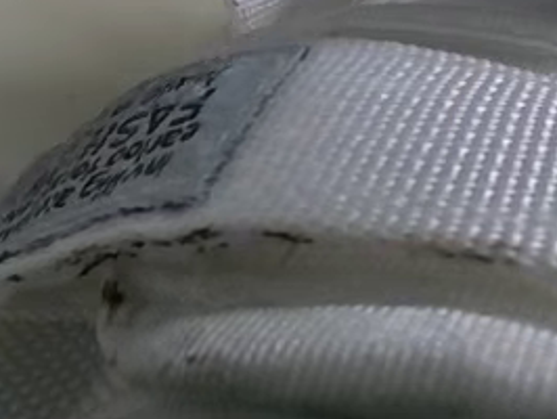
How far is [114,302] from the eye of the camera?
66mm

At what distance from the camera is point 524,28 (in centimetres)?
7.4

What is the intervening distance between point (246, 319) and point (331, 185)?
0.037 feet

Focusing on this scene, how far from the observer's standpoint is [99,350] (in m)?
0.070

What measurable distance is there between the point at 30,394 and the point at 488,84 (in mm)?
45

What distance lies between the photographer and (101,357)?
0.232ft

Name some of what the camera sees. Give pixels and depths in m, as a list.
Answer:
- label [114, 158]: 0.070 m
- sandal [553, 214]: 0.053 m

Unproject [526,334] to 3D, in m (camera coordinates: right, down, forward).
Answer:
(0.016, 0.008, 0.052)

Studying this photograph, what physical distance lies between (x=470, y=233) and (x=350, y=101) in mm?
14

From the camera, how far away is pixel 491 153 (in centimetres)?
5.5

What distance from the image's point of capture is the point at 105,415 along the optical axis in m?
0.066

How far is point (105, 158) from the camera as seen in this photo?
7.0cm

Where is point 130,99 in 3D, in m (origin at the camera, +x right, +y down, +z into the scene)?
(-0.013, -0.010, 0.074)

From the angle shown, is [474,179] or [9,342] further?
[9,342]

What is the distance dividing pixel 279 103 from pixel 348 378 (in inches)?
0.81

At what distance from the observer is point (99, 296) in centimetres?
6.8
